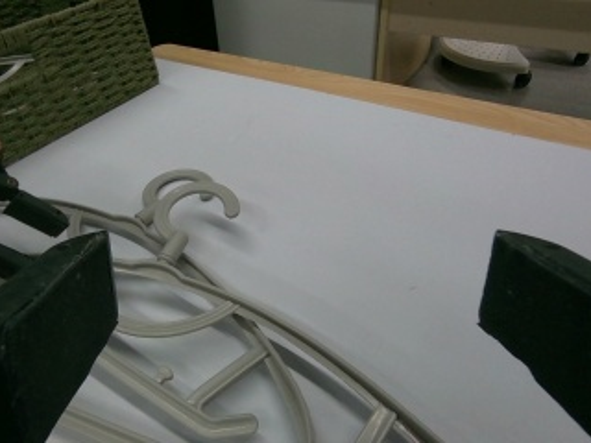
pixel (x=407, y=39) ↔ the basket located at (x=54, y=63) distance:
151.8 cm
the basket located at (x=54, y=63)/pixel (x=547, y=102) closer to camera:
the basket located at (x=54, y=63)
closest between pixel (x=287, y=395) and pixel (x=444, y=298):
pixel (x=287, y=395)
which nearer pixel (x=562, y=30) vs pixel (x=194, y=167):
pixel (x=194, y=167)
pixel (x=407, y=39) observed depth:
163.9 cm
